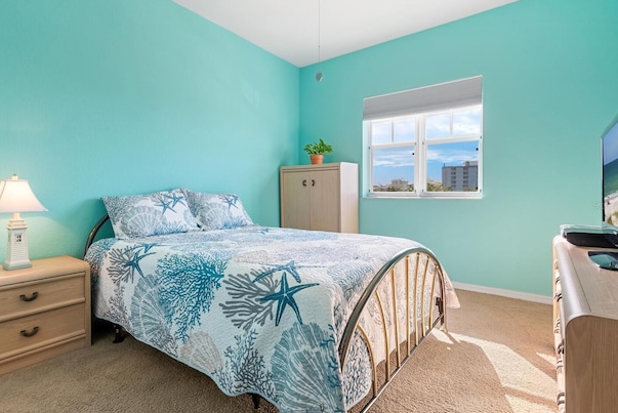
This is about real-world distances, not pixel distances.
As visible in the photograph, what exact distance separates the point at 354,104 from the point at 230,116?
4.96 ft

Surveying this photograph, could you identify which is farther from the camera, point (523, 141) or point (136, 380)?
point (523, 141)

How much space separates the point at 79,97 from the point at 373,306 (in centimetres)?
253

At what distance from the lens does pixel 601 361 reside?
0.67 meters

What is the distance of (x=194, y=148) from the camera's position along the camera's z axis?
3.13 meters

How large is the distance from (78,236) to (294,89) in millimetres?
3085

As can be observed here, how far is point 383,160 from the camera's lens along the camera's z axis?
3.88 m

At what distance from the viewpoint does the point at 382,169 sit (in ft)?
12.8

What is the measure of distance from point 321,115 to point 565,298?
3685 millimetres

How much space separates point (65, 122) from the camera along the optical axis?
2279 millimetres

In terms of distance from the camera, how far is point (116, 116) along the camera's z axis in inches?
101

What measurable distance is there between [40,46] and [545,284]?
4.42 m

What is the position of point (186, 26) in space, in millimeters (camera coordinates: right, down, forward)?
(-1169, -1714, 3007)

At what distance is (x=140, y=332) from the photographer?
69.7 inches

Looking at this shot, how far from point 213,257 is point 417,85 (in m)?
2.95

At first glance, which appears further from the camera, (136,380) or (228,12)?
(228,12)

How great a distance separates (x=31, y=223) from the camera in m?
2.14

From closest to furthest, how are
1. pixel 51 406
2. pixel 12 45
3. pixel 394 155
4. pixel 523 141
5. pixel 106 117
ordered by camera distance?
pixel 51 406, pixel 12 45, pixel 106 117, pixel 523 141, pixel 394 155

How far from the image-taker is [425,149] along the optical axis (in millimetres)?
3570

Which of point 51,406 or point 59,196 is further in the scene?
point 59,196

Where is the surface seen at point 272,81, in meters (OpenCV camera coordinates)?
(-0.46, -1.57, 3.98)

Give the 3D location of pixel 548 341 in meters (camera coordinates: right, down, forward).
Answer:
(1.61, 0.91, 2.16)

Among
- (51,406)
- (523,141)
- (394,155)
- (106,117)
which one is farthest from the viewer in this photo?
(394,155)
